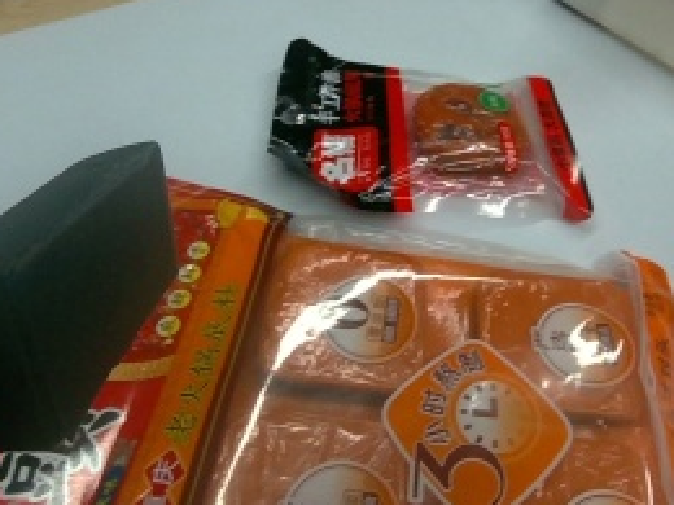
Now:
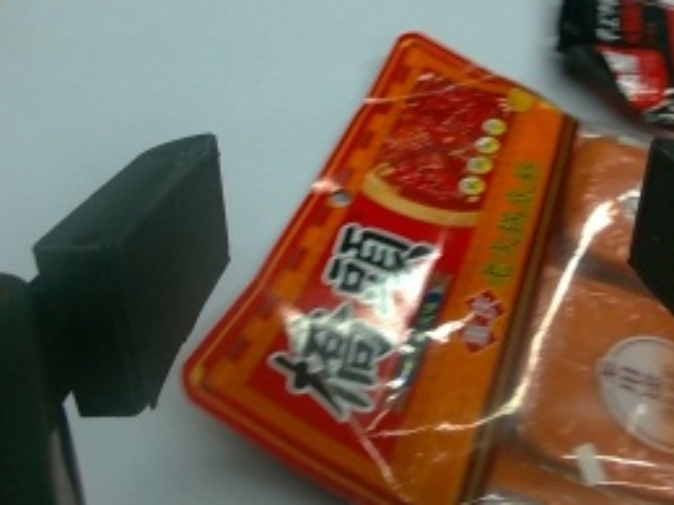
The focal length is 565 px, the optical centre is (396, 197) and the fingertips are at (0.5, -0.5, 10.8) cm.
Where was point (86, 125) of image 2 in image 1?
out of view
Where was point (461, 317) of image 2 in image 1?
[138, 492]
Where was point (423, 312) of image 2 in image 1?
[102, 492]
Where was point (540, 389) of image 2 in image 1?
out of view
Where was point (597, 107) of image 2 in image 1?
[318, 198]
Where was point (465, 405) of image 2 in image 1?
out of view
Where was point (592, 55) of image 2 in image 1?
[298, 149]
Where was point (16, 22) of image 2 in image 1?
out of view
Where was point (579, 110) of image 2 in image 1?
[298, 206]
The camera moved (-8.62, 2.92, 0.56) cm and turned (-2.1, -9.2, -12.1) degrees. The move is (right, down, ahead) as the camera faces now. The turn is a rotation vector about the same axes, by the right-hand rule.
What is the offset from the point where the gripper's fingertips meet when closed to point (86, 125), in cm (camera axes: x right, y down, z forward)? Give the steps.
Match in image 1: out of view, so can't triangulate
Estimated depth ≈ 22.1 cm
Right of the camera = (x − centre x) × depth / focal length = (86 − 396) × 22.1 / 565 = -12.1 cm
Down from the camera = (y − centre y) × depth / focal length = (125 − 197) × 22.1 / 565 = -2.8 cm
Offset = (right, down, depth) − fingertips = (-12.1, -2.8, 22.1) − (0.5, -0.5, 10.8) = (-12.6, -2.3, 11.3) cm
Is that point where the fingertips would close? no
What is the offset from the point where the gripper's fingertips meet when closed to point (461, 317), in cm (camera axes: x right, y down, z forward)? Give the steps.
Match in image 1: (138, 492)
Lens distortion: small
Corrected for the turn = (138, 492) rotated by (2.1, 9.2, 12.1) degrees = (195, 402)
Shift in x = 195 − 461 = -266 px
Pixels from centre = 195 − 396 = -201 px
Depth = (focal length × move right − pixels from centre × move ahead) / shift = (565 × (-8.62) − (-201) × 0.56) / (-266) = (-4870.3 − (-112.56)) / (-266) = -4757.74 / (-266) = 17.9 cm
Right of the camera = (x − centre x) × depth / focal length = (461 − 396) × 17.9 / 565 = 2.1 cm
Down from the camera = (y − centre y) × depth / focal length = (317 − 197) × 17.9 / 565 = 3.8 cm
Offset = (right, down, depth) − fingertips = (2.1, 3.8, 17.9) − (0.5, -0.5, 10.8) = (1.6, 4.3, 7.1) cm
Is that point where the fingertips would close? no
